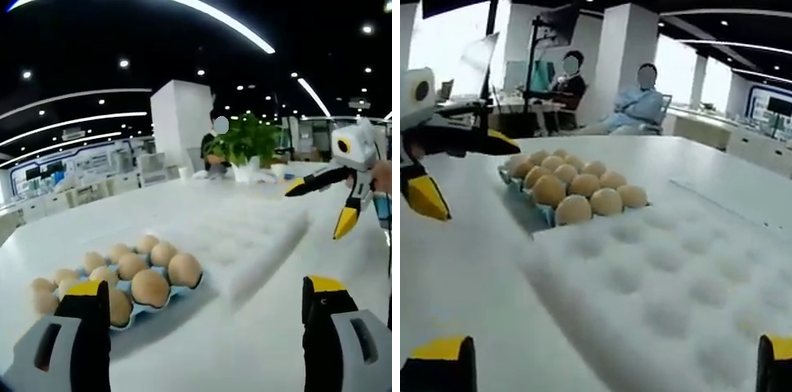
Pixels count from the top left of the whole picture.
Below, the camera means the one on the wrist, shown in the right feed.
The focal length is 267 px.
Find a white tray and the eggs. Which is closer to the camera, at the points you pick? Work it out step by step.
White tray: at (700, 307), depth ~ 19.5 cm
Eggs: at (573, 209), depth ~ 28.7 cm
Comparison: 19.5 < 28.7
Closer to the camera: white tray
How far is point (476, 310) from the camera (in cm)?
19.3
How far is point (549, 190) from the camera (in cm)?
31.4
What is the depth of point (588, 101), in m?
4.680
